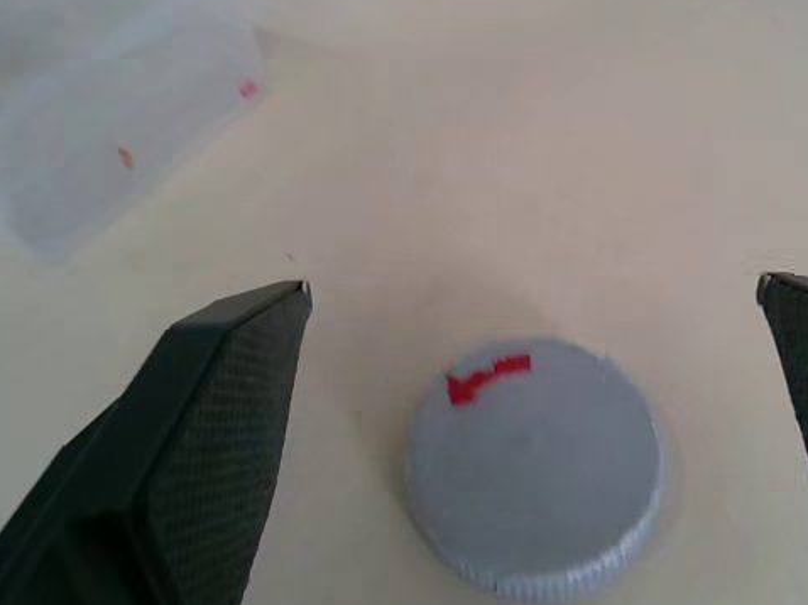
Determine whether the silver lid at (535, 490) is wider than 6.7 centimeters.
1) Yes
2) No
2
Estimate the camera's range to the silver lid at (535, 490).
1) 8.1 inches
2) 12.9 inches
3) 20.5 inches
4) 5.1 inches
4
